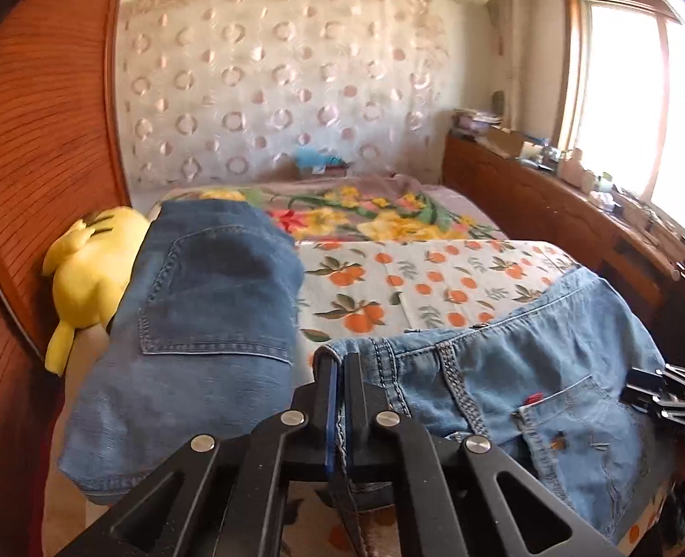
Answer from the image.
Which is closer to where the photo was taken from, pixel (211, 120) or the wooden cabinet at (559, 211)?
That's the wooden cabinet at (559, 211).

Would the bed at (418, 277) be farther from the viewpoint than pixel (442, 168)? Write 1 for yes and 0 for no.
0

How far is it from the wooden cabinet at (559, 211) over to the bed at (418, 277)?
It comes to 1349 millimetres.

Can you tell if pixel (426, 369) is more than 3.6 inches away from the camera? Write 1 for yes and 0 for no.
1

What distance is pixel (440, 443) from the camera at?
Around 67 millimetres.

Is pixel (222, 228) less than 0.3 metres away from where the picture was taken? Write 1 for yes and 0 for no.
1

